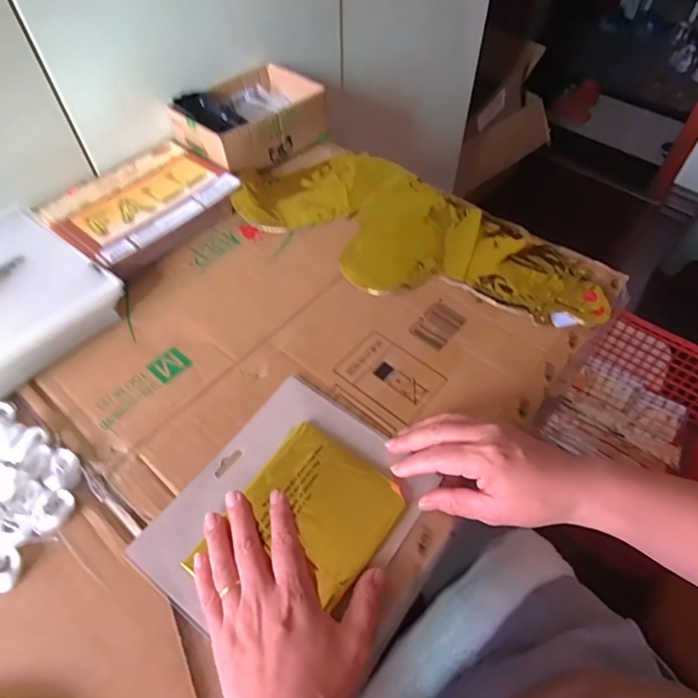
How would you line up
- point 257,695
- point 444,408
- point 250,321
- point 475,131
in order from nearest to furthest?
point 257,695
point 444,408
point 250,321
point 475,131

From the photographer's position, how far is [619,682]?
0.358m

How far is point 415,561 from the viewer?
361 mm

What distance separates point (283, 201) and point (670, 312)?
1.499 meters

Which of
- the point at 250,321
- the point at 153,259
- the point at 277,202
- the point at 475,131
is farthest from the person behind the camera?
the point at 475,131

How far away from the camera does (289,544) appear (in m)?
0.333

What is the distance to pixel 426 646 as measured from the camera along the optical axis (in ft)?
1.702

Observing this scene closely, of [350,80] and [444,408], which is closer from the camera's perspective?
[444,408]

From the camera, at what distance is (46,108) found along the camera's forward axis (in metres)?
0.631

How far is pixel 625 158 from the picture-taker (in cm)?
223.9

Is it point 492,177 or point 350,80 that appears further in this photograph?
point 492,177

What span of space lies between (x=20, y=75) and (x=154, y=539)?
0.629 meters

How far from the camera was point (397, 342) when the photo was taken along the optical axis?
18.87 inches

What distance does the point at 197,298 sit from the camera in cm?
51.9

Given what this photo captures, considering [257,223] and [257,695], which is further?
[257,223]

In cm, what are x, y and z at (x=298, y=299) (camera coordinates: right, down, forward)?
(-5.4, -5.3, 51.3)

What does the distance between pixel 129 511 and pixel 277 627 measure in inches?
6.40

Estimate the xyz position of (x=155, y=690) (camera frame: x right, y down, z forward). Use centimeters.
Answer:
(-12.8, 22.7, 31.4)

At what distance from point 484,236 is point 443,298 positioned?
120 millimetres

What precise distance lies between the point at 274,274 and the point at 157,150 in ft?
0.945

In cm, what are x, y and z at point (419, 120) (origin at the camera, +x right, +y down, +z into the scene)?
(19.8, -64.4, 133.4)

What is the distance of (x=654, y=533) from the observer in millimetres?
333

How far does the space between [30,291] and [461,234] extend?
488mm
